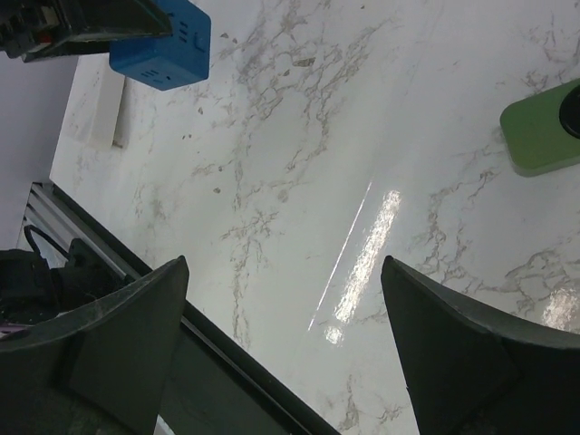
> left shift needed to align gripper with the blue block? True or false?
true
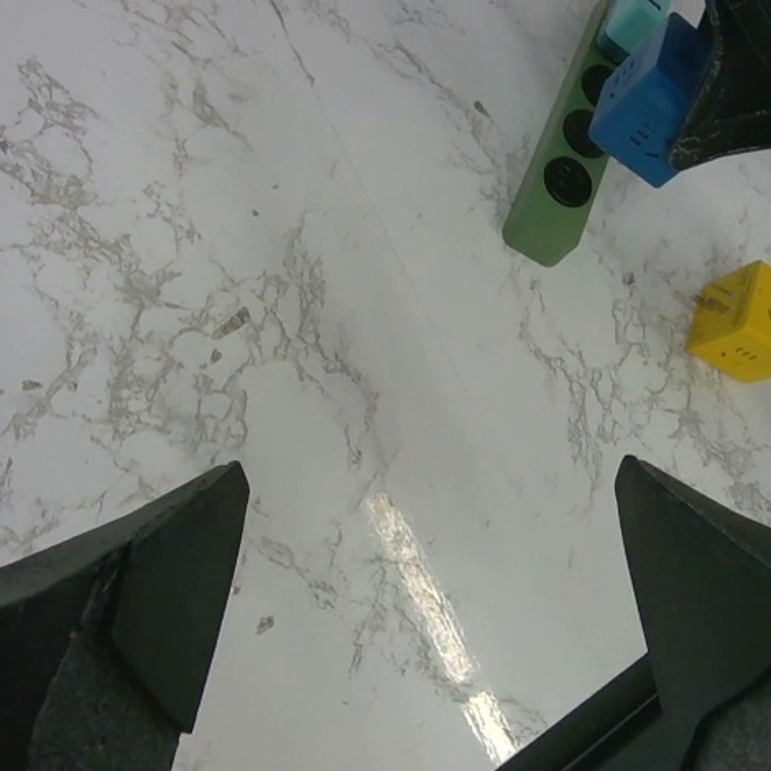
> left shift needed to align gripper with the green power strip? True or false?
false
